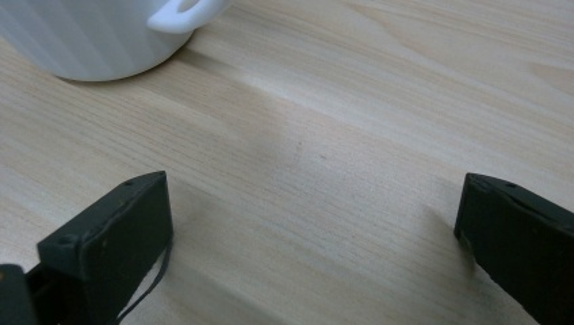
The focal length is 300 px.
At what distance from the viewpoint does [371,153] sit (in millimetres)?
113

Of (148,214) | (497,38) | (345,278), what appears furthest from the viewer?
(497,38)

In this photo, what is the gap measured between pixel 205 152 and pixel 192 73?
1.63 inches

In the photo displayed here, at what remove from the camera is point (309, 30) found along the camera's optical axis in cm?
14.3

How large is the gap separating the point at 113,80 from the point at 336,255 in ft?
0.391

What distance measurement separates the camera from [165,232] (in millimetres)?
82

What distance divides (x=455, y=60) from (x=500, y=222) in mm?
92

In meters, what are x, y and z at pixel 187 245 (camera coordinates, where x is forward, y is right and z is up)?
(0.098, -0.033, -0.028)

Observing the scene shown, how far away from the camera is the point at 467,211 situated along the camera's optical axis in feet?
0.263

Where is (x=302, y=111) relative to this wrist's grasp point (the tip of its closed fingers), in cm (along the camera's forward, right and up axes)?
(0.9, -0.2, 2.7)

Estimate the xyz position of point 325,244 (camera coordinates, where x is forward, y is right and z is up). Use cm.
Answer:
(9.8, 1.3, -2.7)

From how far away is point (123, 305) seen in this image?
2.52 inches

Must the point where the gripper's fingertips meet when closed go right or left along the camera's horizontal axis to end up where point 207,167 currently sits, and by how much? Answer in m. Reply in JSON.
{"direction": "left", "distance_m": 0.038}

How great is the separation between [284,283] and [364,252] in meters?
0.028

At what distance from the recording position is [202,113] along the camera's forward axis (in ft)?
0.400

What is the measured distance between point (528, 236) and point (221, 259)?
0.270 feet

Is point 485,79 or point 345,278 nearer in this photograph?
point 345,278

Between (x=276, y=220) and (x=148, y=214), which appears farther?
(x=276, y=220)

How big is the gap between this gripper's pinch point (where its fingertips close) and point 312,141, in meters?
0.015

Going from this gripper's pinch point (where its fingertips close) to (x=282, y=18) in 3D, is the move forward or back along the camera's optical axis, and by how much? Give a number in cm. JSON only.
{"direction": "forward", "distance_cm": 3.5}

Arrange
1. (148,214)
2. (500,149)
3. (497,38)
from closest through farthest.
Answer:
(148,214) → (500,149) → (497,38)

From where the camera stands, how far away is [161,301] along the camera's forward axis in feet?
0.298

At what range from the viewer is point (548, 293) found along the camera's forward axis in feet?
0.198

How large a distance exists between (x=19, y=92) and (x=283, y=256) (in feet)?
0.439

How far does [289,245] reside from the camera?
0.098 meters

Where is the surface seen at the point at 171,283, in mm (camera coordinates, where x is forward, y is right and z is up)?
(93, -37, -39)

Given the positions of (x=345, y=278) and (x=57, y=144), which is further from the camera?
(x=57, y=144)
